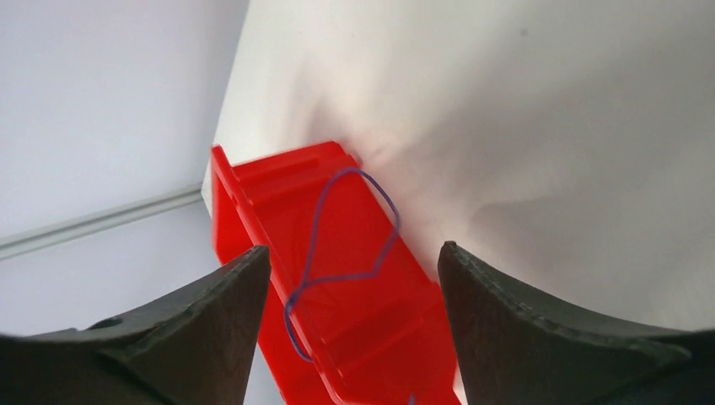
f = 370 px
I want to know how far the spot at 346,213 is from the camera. Approximately 20.5 cm.
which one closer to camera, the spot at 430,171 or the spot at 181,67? The spot at 430,171.
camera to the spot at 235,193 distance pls Approximately 18.1 cm.
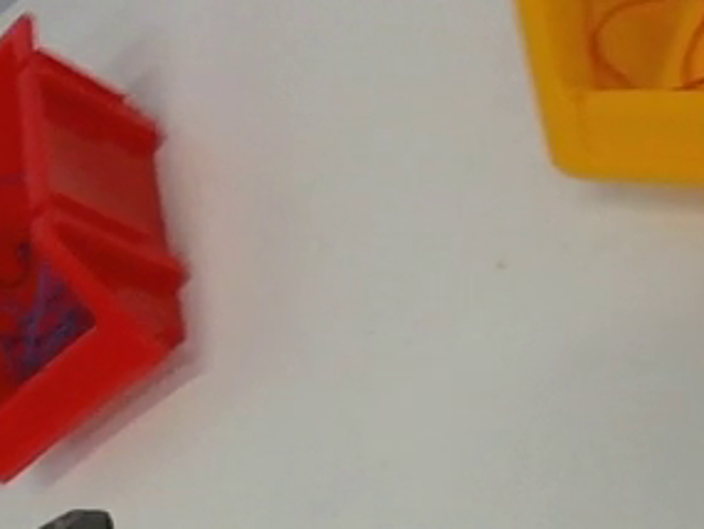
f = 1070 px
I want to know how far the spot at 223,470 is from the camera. Approximately 44.0 cm.
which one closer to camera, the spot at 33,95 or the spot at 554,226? The spot at 554,226.
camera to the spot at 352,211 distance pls Approximately 44.4 cm.
